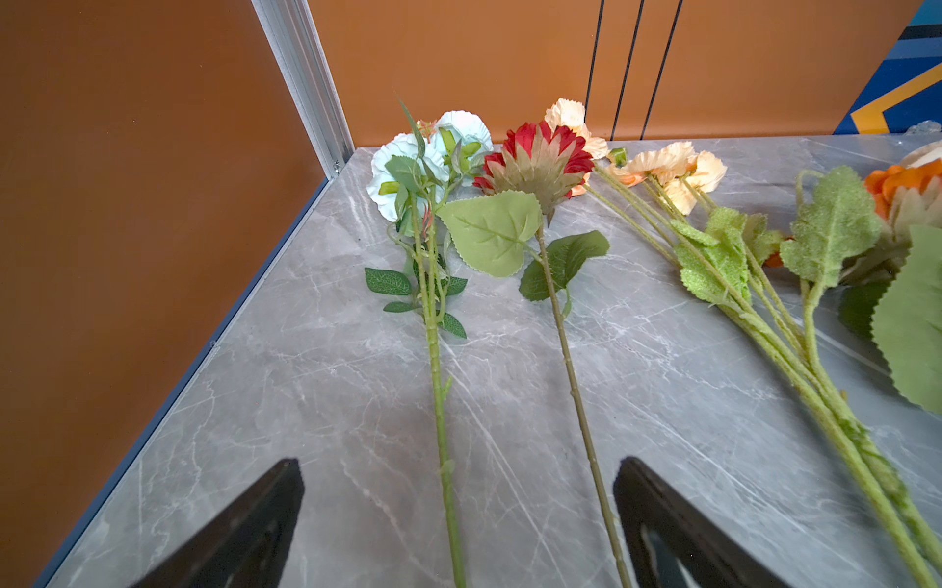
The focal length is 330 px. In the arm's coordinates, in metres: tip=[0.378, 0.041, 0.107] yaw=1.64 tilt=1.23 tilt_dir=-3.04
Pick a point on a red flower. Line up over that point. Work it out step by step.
Red flower: at (540, 158)
Going straight down, the gripper lands at: (479, 537)
Error right in the image ≈ 0.062 m
Error up in the image ≈ 0.219 m
Image right, in the arm's axes = (cos(yaw), sin(yaw)) = (cos(1.64), sin(1.64)) = (-0.069, 0.998)
Image up, in the arm's axes = (-sin(yaw), cos(yaw)) = (-0.998, -0.069)
Move = error right × image right + error up × image up = 0.062 × (-0.069, 0.998) + 0.219 × (-0.998, -0.069) = (-0.223, 0.047) m
Goal = tip + move = (0.378, 0.041) + (-0.223, 0.047) = (0.155, 0.088) m
Distance to move = √((-0.223)² + 0.047²) = 0.228 m
Lined up before the move (within 0.02 m)? 0.228 ≥ 0.02, so no
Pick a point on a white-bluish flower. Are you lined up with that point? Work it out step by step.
White-bluish flower: at (395, 168)
Going straight down, the gripper lands at: (479, 537)
Error right in the image ≈ -0.060 m
Error up in the image ≈ 0.247 m
Image right, in the arm's axes = (cos(yaw), sin(yaw)) = (cos(1.64), sin(1.64)) = (-0.069, 0.998)
Image up, in the arm's axes = (-sin(yaw), cos(yaw)) = (-0.998, -0.069)
Move = error right × image right + error up × image up = -0.060 × (-0.069, 0.998) + 0.247 × (-0.998, -0.069) = (-0.242, -0.077) m
Goal = tip + move = (0.378, 0.041) + (-0.242, -0.077) = (0.136, -0.036) m
Distance to move = √((-0.242)² + (-0.077)²) = 0.254 m
Lined up (within 0.02 m)? 0.254 ≥ 0.02, so no
